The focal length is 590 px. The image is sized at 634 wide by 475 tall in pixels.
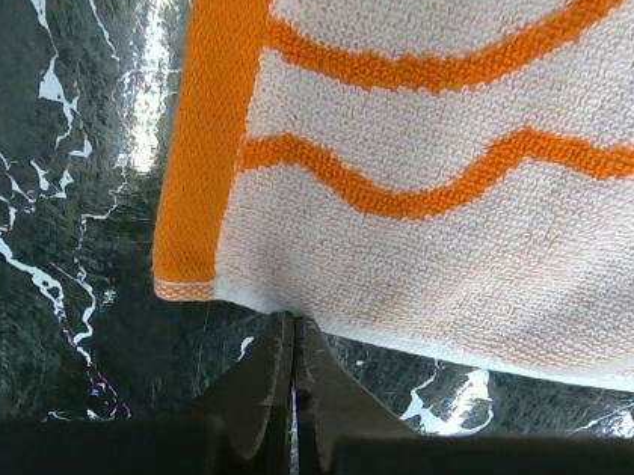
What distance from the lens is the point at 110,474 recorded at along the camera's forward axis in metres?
0.031

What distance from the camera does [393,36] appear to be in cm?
11.0

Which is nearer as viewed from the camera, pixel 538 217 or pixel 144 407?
pixel 538 217

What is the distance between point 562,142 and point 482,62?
0.077 feet

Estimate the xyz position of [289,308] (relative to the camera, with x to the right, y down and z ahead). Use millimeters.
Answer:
(-7, 18, 145)

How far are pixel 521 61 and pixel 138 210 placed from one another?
0.283ft

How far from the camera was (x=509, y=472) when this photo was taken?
32 millimetres

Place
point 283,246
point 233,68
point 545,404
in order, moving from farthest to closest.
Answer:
point 545,404 > point 283,246 > point 233,68

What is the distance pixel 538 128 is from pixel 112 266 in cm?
10.0

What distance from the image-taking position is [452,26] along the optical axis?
10.9 cm

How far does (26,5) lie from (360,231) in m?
0.080

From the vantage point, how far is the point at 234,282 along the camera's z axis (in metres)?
0.140

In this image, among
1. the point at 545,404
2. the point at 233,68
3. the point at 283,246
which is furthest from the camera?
the point at 545,404

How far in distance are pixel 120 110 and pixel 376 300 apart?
2.81 inches

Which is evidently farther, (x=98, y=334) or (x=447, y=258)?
(x=98, y=334)

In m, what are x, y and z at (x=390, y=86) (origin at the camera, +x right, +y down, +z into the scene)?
(0.014, -0.029, 0.115)

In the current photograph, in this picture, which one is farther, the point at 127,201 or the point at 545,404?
the point at 545,404

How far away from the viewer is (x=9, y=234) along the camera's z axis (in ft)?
0.450

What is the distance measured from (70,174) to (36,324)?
4.8 centimetres

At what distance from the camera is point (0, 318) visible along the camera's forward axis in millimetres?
151

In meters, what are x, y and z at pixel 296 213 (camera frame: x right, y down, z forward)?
(-0.005, -0.005, 0.130)

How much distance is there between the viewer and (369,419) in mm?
82

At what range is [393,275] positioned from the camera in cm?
13.7
